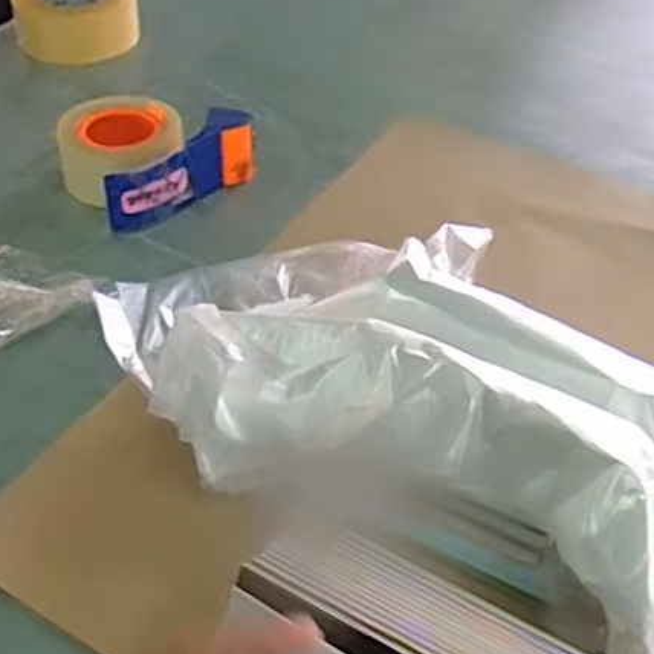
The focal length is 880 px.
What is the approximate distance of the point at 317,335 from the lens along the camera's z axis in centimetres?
49.8

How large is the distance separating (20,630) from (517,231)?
497 mm

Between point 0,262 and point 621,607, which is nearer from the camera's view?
point 621,607

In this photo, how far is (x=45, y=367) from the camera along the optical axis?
0.612 m

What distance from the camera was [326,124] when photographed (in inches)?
36.48

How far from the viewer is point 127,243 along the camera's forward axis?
28.74 inches

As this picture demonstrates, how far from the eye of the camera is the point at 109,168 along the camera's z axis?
72.7 cm

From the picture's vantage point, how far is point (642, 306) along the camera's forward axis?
69.7 cm

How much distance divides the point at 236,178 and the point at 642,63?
1.837 feet

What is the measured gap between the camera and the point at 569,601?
1.622 ft

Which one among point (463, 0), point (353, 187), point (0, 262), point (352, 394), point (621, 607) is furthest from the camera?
point (463, 0)

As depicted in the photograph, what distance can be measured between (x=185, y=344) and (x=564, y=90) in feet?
2.203

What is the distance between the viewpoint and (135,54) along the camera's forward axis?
1.001 m

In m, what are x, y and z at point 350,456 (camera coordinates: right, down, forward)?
(0.012, 0.069, 0.473)

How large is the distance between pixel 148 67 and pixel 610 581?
757 mm

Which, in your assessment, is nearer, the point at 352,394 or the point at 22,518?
the point at 352,394

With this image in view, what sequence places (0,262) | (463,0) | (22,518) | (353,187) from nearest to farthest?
(22,518), (0,262), (353,187), (463,0)

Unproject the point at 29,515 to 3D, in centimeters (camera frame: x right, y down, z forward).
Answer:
(-18.3, 11.6, 53.3)

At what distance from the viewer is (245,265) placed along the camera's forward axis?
0.696 m

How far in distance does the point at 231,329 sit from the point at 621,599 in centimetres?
24.8

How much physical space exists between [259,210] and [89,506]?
338 mm

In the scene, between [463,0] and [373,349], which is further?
[463,0]

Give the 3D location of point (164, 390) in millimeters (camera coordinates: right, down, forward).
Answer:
(-94, 37, 505)
